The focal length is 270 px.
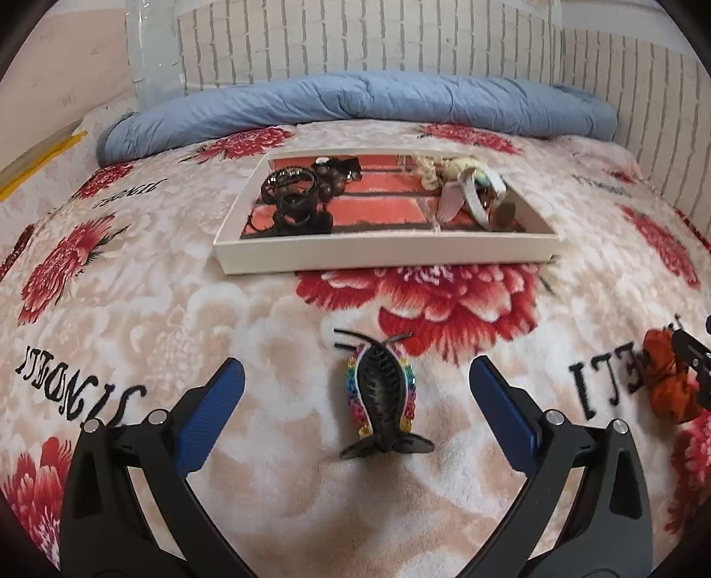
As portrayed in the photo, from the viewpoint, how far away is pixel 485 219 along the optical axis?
0.274 m

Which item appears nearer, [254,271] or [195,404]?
[195,404]

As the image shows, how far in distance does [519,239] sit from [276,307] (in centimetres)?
21.9

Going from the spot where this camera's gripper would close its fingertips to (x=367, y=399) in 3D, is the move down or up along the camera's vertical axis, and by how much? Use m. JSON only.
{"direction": "down", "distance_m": 0.025}

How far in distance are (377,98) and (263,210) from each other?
0.575 metres

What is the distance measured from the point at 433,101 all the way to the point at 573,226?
572 mm

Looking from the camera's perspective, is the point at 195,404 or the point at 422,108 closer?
the point at 195,404

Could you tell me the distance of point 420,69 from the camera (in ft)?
2.932

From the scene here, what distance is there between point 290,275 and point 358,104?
652mm

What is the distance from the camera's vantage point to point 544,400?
0.139 m

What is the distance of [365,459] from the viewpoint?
12.5cm

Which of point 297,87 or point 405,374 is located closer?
point 405,374

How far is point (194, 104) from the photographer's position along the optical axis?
0.623 m

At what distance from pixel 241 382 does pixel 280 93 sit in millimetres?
804

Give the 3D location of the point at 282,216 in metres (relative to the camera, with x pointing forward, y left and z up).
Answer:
(0.227, 0.063, 0.057)

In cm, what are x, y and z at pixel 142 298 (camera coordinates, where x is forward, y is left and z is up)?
(20.7, 20.6, -1.5)

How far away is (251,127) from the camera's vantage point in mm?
664

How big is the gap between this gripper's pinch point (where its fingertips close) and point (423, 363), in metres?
0.061

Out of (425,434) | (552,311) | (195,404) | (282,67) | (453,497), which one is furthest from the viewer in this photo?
(282,67)

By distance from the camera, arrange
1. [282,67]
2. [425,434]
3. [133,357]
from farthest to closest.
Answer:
[282,67], [133,357], [425,434]

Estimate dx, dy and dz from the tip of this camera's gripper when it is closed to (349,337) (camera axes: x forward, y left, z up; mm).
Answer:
(54, 4, -2)

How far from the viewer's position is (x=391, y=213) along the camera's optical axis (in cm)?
29.5

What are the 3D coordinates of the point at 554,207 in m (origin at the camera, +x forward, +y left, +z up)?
(0.324, -0.302, 0.114)

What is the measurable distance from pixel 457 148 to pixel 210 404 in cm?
57.4

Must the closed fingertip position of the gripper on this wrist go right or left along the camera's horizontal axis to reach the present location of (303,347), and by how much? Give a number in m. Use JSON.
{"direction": "left", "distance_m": 0.034}

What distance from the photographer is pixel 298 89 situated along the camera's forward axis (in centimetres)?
63.1

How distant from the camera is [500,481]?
0.107 meters
